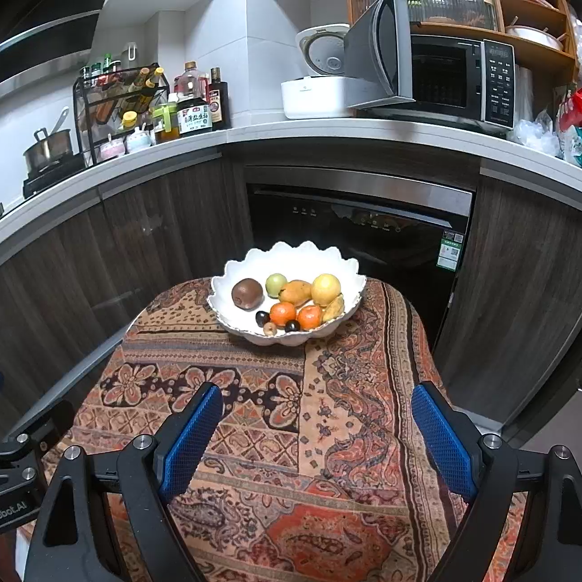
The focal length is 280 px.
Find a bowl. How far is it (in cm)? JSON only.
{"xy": [303, 261], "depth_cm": 59.4}
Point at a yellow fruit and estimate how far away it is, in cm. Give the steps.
Position in the image: (326, 285)
Opposite edges: (313, 299), (336, 277)
Span in the image = √((336 − 313)² + (299 − 277)²) = 32 px
Actual span ≈ 5.9 cm
Distance from the camera = focal length × actual span ÷ span in the image = 280 × 5.9 ÷ 32 = 51.6 cm
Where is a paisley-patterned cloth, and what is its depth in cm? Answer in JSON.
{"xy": [316, 480], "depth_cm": 27.7}
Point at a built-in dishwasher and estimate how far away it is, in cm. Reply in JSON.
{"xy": [405, 229], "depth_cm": 55.3}
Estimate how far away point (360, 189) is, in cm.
55.5
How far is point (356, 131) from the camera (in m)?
0.45
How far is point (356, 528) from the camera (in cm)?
22.4
